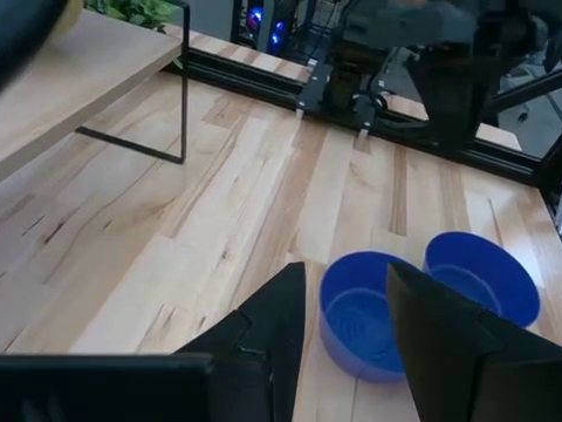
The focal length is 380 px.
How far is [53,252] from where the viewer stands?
35.9 cm

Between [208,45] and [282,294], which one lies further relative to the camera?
[208,45]

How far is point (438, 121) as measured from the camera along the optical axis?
0.924ft

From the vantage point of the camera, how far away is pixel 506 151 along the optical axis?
0.618 metres

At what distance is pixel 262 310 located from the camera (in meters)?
0.074

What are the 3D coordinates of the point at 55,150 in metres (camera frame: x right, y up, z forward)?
(-0.257, 0.069, 0.458)

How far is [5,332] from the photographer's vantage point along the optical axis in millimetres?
300

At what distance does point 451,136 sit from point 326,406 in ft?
0.772

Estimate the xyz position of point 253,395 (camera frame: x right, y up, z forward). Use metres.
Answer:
(-0.004, -0.024, 0.050)

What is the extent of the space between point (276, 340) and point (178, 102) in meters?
0.570

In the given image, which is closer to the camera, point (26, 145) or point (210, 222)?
point (26, 145)

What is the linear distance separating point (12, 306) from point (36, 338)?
38 mm

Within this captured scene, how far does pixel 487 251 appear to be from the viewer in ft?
1.321

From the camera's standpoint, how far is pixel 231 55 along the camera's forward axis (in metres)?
0.717

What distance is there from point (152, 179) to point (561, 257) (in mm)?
537

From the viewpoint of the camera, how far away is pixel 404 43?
0.750 feet

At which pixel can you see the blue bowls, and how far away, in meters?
(362, 320), 0.361 meters

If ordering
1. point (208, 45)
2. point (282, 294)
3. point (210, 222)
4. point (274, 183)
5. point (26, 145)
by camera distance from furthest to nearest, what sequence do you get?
1. point (208, 45)
2. point (274, 183)
3. point (210, 222)
4. point (26, 145)
5. point (282, 294)
